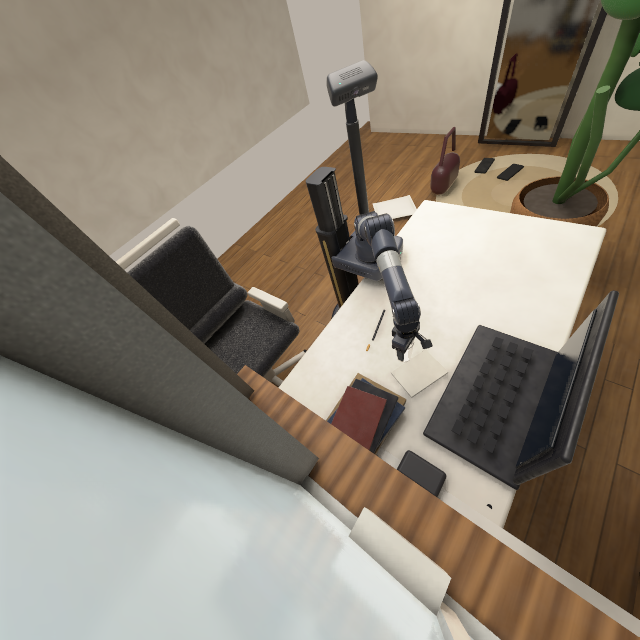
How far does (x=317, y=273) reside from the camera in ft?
8.912

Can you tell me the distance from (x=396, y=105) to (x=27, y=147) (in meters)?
4.279

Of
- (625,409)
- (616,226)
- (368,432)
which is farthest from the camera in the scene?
(616,226)

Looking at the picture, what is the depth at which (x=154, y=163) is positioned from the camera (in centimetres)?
393.8

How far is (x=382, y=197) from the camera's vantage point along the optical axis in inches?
125.42

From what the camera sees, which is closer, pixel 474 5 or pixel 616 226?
pixel 616 226

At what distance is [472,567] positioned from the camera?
1.871ft

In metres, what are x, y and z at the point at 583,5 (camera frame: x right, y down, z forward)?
(2.059, -2.458, 2.223)

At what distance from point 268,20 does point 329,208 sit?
5.218 m

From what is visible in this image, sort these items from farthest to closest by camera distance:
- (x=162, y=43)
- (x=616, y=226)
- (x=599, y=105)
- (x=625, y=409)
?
(x=162, y=43)
(x=616, y=226)
(x=625, y=409)
(x=599, y=105)

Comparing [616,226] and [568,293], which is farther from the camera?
[616,226]

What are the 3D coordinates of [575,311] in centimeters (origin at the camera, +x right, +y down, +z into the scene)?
(102.7, -3.4, 114.4)

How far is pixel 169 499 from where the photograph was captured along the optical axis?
178mm

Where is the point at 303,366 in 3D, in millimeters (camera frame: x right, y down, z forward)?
(-75, 212, 1295)

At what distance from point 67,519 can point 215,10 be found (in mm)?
5811

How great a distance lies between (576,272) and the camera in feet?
4.077

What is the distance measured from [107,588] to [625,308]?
2686mm

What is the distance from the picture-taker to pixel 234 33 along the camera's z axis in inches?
162.31

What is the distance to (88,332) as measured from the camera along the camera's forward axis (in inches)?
8.84

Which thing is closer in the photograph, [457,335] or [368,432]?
[368,432]

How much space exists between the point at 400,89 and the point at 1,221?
4.613 metres

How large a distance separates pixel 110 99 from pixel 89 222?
1460mm

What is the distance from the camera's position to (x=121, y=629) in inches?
3.38
